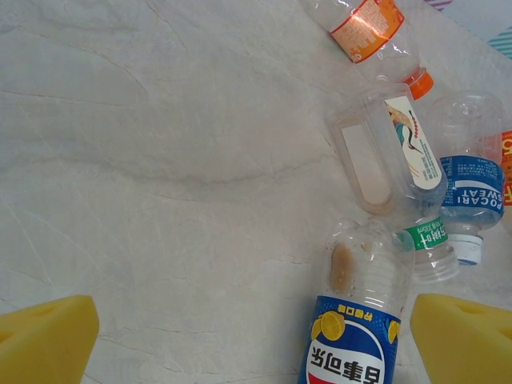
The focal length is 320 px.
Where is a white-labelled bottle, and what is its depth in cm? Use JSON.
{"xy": [397, 178], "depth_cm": 24.5}
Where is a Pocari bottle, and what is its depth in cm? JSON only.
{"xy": [466, 119], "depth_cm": 28.6}
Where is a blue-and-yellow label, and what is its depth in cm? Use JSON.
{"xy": [353, 342], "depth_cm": 19.1}
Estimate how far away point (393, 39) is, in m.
0.285
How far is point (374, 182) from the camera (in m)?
0.295
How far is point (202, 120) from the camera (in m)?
0.251
